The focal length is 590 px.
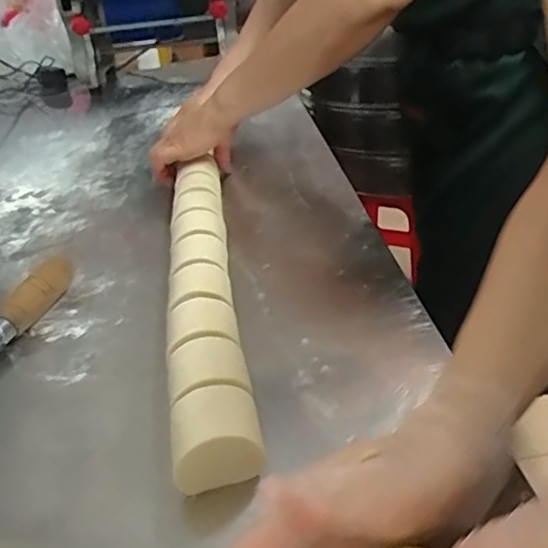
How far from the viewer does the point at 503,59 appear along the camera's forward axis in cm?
74.3

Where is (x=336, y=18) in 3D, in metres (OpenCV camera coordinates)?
(0.062, -0.256, 0.584)

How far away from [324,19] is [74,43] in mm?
733

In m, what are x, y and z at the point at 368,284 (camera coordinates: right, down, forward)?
(0.084, 0.009, 0.526)

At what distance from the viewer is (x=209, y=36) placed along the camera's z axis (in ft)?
4.538

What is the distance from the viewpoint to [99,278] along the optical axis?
58.3 centimetres

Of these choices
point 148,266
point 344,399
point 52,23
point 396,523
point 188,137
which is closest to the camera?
point 396,523

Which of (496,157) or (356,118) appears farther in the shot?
(356,118)

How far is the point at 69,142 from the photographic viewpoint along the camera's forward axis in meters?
0.970

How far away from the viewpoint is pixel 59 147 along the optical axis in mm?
954

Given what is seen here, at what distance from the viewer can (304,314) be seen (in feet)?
1.621

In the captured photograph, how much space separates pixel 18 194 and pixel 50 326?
345mm

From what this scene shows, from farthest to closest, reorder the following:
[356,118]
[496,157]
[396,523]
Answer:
1. [356,118]
2. [496,157]
3. [396,523]

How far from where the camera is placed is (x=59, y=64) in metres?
1.335

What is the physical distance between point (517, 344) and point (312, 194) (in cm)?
42.6

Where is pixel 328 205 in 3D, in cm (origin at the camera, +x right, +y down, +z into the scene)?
(6.3, -7.9, 67.5)

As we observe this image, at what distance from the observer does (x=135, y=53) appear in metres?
1.466

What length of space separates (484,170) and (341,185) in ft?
0.733

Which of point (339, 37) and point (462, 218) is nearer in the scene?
point (339, 37)

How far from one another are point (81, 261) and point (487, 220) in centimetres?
52.0

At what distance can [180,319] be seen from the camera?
0.454m

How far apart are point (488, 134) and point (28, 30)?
4.542 ft
